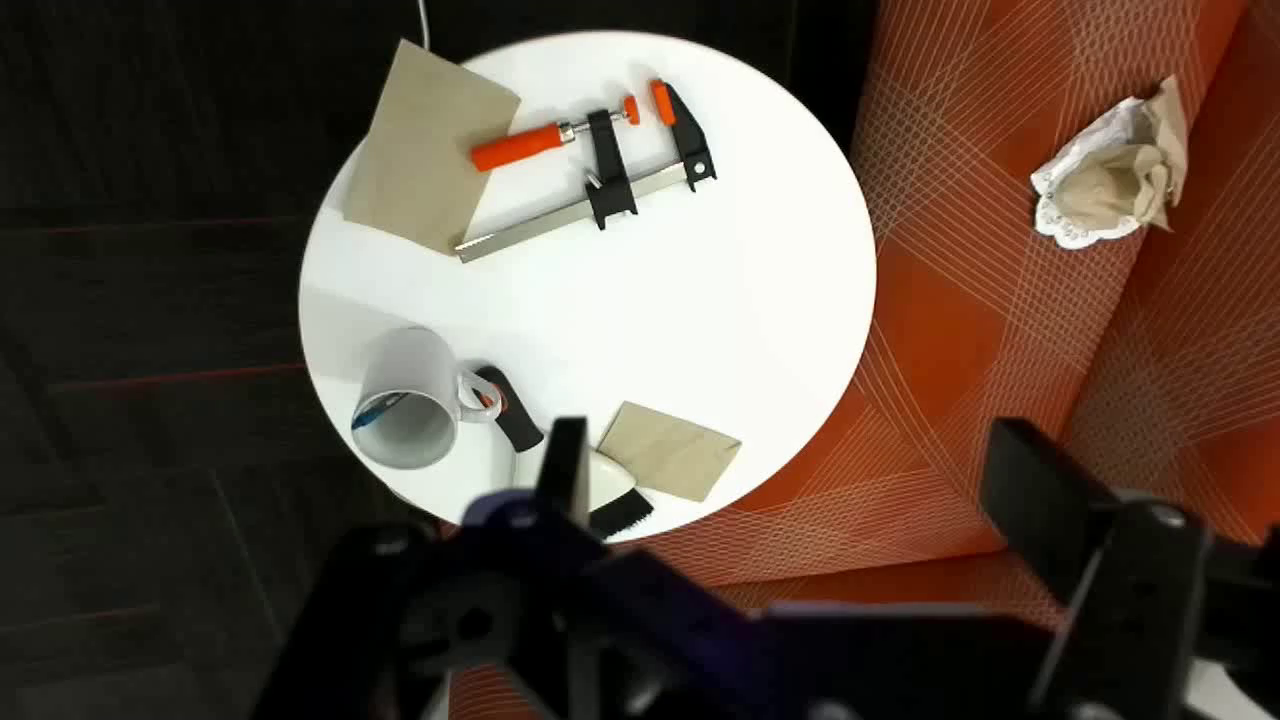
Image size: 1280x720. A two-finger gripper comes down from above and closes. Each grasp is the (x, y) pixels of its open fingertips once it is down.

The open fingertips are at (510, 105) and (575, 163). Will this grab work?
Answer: Yes

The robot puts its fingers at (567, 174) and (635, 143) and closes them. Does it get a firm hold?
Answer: Yes

